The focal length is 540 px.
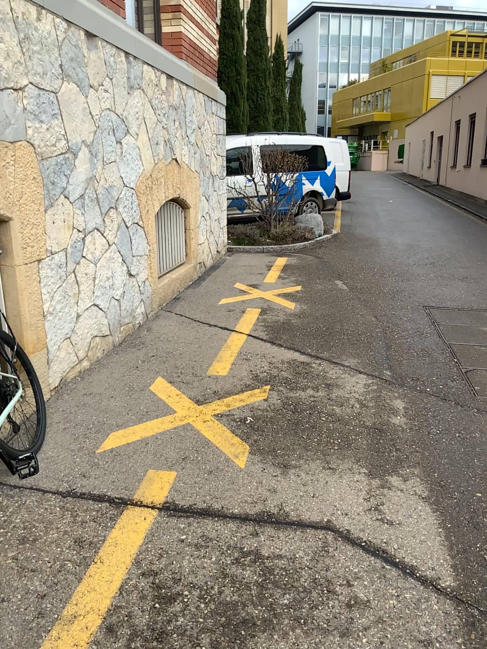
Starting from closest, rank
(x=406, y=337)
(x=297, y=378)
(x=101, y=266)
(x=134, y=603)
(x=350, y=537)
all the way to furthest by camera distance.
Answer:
(x=134, y=603) < (x=350, y=537) < (x=297, y=378) < (x=101, y=266) < (x=406, y=337)

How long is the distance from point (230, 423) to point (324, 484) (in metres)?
0.75

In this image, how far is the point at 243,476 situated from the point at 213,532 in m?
0.42

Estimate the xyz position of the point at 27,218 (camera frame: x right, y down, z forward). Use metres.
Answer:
(-1.23, -0.57, 3.09)

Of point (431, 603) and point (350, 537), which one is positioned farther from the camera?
point (350, 537)

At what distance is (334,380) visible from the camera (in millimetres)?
3779

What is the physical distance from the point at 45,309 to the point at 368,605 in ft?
8.04

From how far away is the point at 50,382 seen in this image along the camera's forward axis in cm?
349

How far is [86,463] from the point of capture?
107 inches

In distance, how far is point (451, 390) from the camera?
3650 mm

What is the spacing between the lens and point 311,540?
2213 millimetres

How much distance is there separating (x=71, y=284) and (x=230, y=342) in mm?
1406

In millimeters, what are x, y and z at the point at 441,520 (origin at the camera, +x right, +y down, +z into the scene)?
(860, 876, 2336)

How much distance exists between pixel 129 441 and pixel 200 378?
961 mm

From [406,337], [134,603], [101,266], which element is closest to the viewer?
[134,603]

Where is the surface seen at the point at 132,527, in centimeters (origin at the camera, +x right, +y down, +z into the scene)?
(-47, 89, 228)

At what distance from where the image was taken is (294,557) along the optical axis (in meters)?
2.12

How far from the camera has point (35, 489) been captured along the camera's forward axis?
253 centimetres

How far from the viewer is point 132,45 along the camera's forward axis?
14.7 feet

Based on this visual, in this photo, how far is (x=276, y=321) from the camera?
4.97 m

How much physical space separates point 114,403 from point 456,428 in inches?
81.0

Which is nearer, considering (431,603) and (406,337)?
(431,603)

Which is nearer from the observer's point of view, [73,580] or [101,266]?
[73,580]
